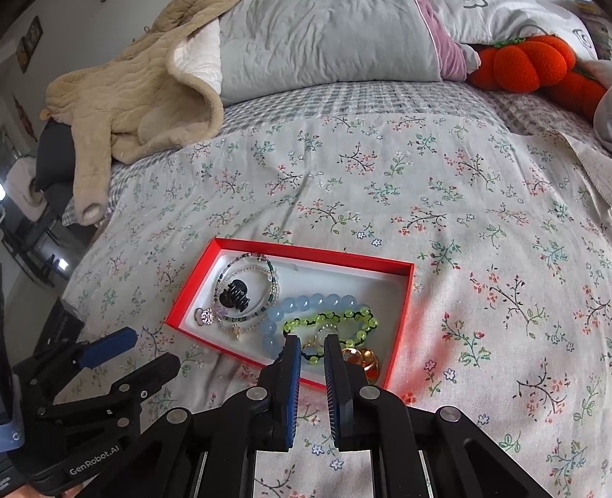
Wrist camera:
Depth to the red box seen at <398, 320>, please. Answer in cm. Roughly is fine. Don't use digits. fifteen centimetres
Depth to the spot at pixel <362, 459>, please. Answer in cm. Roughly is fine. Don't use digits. thirteen centimetres
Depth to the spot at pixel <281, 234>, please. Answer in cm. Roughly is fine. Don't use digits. twenty-eight centimetres
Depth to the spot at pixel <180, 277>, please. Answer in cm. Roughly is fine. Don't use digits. thirty centimetres
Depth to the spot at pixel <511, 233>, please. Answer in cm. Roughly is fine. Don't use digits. twenty-one centimetres
